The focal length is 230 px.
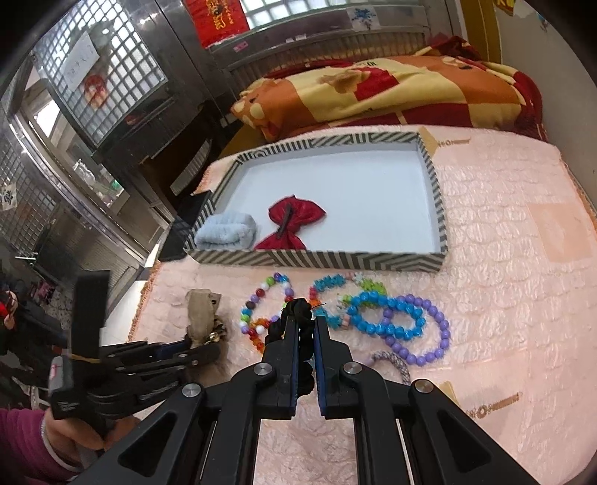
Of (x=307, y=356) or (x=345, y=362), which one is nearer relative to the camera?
(x=345, y=362)

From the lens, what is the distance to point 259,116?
370 mm

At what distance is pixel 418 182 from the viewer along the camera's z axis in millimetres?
268

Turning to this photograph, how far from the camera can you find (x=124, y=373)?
0.12 m

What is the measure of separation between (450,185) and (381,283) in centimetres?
18.2

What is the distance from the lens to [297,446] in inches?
6.30

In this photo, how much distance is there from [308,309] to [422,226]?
0.19m

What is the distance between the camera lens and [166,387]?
0.428 feet

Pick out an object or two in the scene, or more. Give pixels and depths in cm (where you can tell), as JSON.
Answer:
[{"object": "blue fluffy roll", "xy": [225, 234], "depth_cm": 28.7}, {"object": "red bow clip", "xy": [293, 221], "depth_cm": 28.0}, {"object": "blue bead bracelet", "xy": [388, 317]}, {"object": "striped tray", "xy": [320, 259], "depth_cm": 22.8}]

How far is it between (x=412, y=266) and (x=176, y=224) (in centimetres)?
40.4

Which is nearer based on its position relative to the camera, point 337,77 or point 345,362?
point 345,362

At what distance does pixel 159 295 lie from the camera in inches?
12.47

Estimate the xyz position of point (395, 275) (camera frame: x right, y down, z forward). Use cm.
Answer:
(9.5, 1.1, 21.9)

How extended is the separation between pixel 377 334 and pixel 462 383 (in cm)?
9.7

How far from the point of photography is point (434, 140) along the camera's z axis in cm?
29.2

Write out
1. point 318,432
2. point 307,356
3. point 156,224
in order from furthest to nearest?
point 156,224
point 318,432
point 307,356

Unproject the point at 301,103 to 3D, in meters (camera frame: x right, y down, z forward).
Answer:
(0.001, -0.281, 0.334)

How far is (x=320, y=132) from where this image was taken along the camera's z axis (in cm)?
36.0
